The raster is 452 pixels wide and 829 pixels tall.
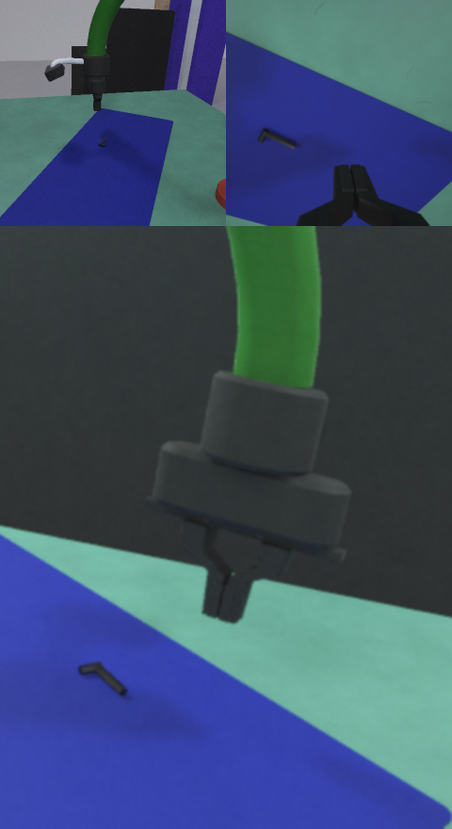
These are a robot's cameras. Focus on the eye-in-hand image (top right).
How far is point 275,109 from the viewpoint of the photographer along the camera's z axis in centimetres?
17.0

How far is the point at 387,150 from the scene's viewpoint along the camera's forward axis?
0.20m

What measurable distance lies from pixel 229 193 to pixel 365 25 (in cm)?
24.7

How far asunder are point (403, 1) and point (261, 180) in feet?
0.75

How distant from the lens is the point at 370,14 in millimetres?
141

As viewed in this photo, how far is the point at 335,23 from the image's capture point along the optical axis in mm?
142

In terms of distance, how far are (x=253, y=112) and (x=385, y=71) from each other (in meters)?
0.13

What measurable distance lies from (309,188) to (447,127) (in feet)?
0.56

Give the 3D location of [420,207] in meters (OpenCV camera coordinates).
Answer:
(0.108, 0.125, 0.249)

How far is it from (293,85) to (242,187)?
0.15m

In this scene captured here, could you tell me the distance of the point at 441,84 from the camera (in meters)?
0.17

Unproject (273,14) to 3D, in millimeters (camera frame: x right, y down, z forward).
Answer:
(-50, -76, 135)

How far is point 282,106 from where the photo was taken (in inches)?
6.67

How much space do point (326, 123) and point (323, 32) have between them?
0.276ft

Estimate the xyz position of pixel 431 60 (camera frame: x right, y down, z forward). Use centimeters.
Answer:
(7.9, -4.4, 16.1)

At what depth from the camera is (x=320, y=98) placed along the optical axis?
0.17m

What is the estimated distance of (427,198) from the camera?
242mm

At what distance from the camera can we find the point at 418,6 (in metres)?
0.14
